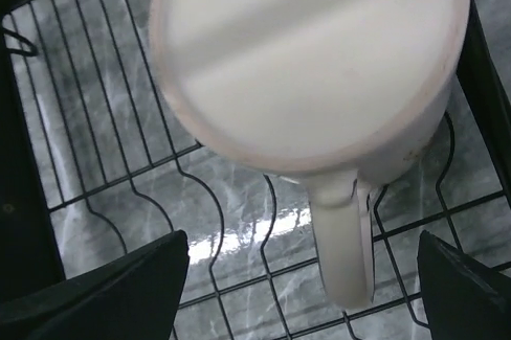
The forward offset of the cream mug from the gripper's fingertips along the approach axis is 1.1 in.
